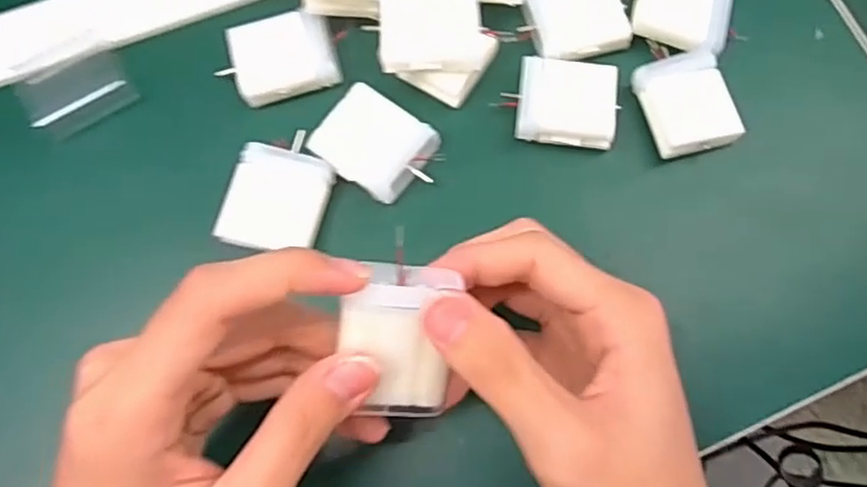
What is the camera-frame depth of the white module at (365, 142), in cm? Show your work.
Edges: (329, 113), (412, 180)
Actual size parallel to the image plane ≈ 5.2 cm
Size in pixels = sqrt((412 - 329)^2 + (180 - 113)^2) = 107 px
Focal length ≈ 690 px
Depth = focal length * actual size / size in pixels = 690 * 5.2 / 107 = 33.5 cm
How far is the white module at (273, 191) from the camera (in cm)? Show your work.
Edges: (302, 130), (260, 251)
Actual size parallel to the image plane ≈ 6.1 cm
Size in pixels = sqrt((302 - 260)^2 + (251 - 130)^2) = 128 px
Depth = focal length * actual size / size in pixels = 690 * 6.1 / 128 = 32.9 cm
